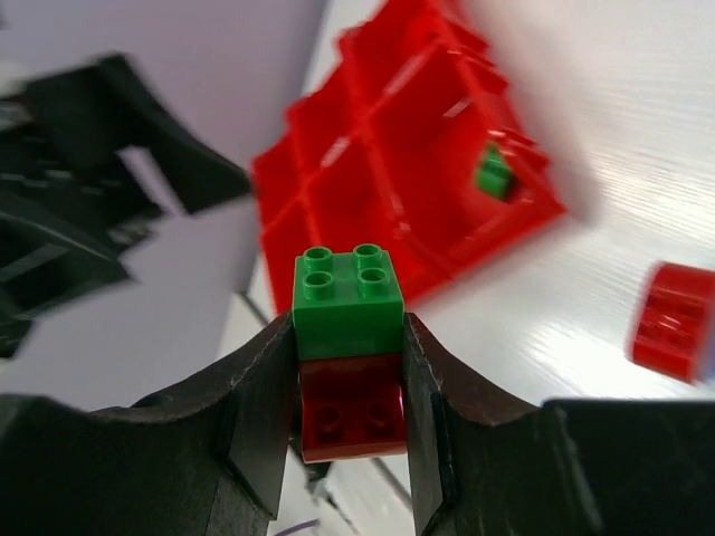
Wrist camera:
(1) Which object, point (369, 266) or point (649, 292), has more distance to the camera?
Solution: point (649, 292)
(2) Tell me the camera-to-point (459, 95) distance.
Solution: 42.9 centimeters
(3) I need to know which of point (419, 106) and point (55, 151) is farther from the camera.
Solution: point (419, 106)
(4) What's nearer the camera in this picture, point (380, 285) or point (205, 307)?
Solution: point (380, 285)
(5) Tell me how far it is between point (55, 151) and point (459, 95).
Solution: 34.2 centimeters
